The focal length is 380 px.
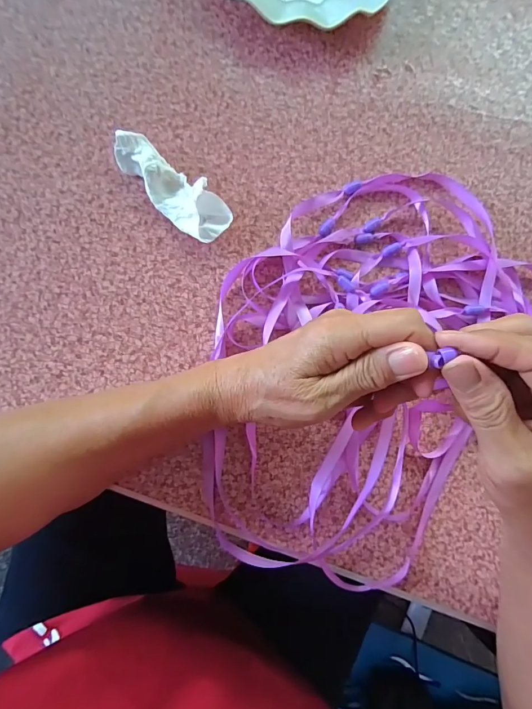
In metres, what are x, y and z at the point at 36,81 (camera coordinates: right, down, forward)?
(-0.188, -0.224, 0.312)

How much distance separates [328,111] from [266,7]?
0.096 metres

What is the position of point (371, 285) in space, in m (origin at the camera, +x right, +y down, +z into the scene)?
(0.087, -0.056, 0.303)

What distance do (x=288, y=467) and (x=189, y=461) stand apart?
3.05 inches

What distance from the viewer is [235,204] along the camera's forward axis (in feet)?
1.042

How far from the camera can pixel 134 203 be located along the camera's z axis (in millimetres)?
312

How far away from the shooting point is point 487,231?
1.038ft

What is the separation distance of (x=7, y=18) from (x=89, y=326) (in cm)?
26.6

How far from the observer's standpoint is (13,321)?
30.0 cm

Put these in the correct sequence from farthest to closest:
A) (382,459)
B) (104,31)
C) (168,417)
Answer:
(104,31) > (382,459) > (168,417)

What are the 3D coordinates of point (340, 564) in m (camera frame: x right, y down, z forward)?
(0.059, 0.163, 0.296)

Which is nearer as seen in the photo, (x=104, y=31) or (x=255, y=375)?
(x=255, y=375)

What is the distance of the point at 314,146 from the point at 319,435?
0.249 meters

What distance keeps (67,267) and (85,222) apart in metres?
0.039

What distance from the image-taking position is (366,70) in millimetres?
332

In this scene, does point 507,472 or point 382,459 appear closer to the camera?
point 507,472

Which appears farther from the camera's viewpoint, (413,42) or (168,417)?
(413,42)

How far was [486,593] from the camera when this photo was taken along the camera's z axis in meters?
0.298

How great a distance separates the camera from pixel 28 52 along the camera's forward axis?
1.027 ft

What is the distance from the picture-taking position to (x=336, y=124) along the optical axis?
327mm

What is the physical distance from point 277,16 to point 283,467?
375 millimetres

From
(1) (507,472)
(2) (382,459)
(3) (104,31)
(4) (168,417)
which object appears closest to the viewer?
(1) (507,472)

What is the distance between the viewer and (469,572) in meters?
0.299
